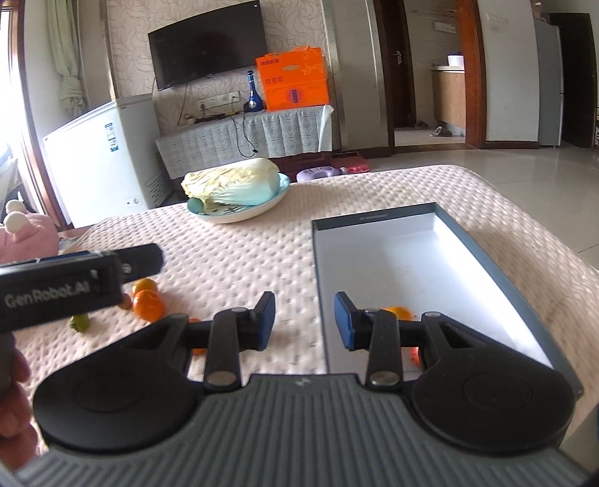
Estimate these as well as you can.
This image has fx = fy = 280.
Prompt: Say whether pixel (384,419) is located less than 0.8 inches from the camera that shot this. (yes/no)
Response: No.

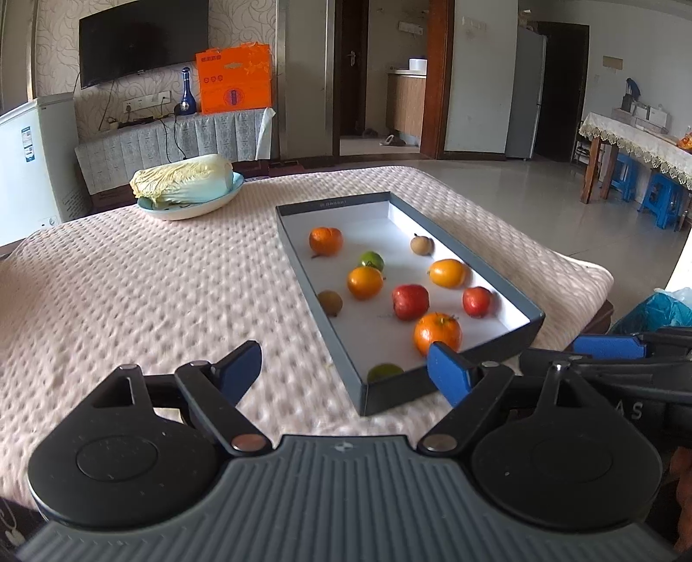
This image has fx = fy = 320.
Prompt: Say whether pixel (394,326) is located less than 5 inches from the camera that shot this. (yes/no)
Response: No.

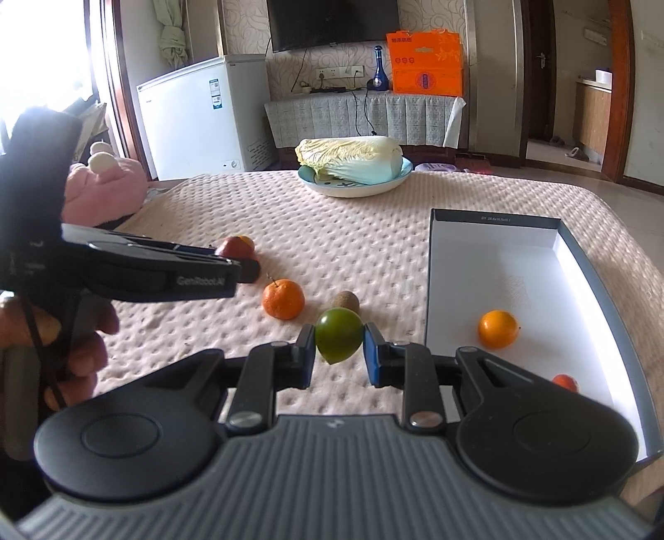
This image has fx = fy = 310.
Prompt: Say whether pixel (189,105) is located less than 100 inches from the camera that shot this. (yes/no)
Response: Yes.

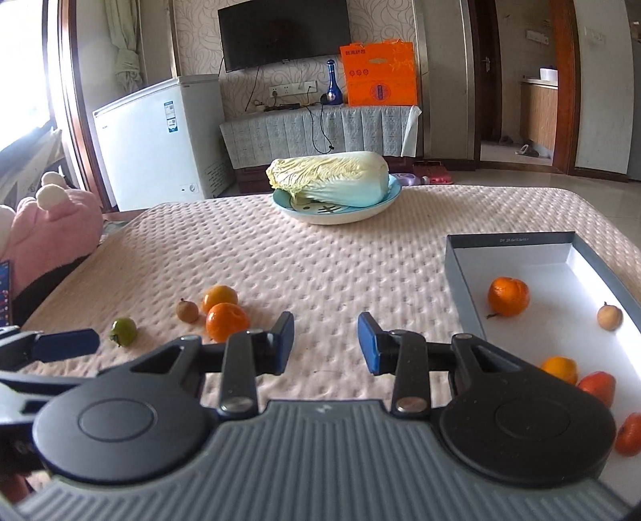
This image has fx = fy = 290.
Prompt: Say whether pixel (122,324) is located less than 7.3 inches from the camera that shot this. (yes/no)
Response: No.

